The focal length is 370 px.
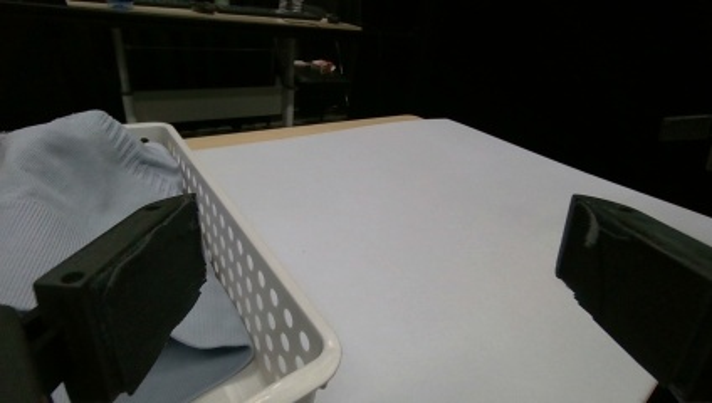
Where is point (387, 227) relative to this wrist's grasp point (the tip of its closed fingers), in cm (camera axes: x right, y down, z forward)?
(2.2, 1.9, 26.3)

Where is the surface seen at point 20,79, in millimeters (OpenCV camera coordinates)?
(-1257, -458, 1358)

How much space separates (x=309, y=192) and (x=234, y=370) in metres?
0.241

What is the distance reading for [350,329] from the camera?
0.255 metres

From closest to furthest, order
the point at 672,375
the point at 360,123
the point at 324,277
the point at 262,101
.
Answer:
the point at 672,375 < the point at 324,277 < the point at 360,123 < the point at 262,101

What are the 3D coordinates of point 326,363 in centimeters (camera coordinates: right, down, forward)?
(-1.1, 6.1, 13.7)

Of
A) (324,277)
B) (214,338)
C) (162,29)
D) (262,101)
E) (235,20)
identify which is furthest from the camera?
(262,101)

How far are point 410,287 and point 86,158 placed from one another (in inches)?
9.53

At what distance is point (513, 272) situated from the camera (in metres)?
0.338

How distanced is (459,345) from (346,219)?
0.172 meters

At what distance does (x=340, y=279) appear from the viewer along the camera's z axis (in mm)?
300

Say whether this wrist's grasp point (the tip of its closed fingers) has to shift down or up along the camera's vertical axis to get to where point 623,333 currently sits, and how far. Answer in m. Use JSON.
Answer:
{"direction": "down", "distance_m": 0.020}

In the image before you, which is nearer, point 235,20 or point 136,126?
point 136,126

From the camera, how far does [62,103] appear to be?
4.774 ft

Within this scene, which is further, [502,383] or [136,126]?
[136,126]

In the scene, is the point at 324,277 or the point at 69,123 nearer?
the point at 69,123

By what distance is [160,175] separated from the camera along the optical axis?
0.259 m

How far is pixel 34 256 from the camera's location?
0.549ft

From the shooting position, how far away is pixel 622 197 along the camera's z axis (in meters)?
0.530

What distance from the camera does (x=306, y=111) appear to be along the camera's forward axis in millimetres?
2634

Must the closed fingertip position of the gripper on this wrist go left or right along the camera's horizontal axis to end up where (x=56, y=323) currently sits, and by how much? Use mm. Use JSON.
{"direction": "left", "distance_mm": 56}

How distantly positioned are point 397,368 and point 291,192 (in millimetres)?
241

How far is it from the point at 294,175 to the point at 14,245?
305 mm

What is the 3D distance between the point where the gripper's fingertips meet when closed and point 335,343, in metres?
0.061

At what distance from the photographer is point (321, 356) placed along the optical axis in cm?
14.0

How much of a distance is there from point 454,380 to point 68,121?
0.929 ft

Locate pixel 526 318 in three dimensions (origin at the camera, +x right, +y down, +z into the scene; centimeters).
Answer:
(13.5, 9.2, 28.7)
